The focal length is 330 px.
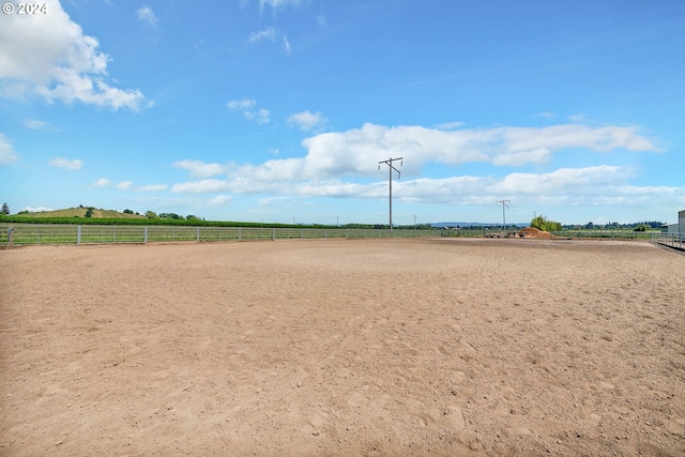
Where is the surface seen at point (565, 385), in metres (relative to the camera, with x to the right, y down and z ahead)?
(2.52, 1.78, 3.70)

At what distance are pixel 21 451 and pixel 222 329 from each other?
2822mm

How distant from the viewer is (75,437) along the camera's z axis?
284cm

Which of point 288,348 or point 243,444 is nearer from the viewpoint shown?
point 243,444

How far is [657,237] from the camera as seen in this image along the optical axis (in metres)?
37.0

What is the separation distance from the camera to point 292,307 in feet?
21.9

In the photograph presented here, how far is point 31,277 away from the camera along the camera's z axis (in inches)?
375

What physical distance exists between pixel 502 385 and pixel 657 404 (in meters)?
1.45

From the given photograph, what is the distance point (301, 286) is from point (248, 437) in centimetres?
586

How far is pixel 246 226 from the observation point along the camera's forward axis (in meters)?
48.2

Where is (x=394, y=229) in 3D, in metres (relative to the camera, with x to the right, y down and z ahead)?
(6.97, 0.14, 44.06)

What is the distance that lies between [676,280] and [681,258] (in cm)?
949

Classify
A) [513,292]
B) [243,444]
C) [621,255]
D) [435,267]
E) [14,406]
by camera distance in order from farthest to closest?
[621,255] > [435,267] > [513,292] > [14,406] > [243,444]

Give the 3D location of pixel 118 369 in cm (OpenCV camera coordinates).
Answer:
(-276, 174, 404)

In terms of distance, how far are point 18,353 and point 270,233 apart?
2928 cm

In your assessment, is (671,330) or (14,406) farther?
(671,330)

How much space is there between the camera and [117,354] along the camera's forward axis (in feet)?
14.6

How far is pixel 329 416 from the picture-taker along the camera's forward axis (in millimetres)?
3146

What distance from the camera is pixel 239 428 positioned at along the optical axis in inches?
116

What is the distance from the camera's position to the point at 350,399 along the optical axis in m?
3.43

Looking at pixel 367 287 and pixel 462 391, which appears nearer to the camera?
pixel 462 391

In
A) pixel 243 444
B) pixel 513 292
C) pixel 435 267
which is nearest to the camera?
pixel 243 444

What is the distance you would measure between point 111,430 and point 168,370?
1092 mm
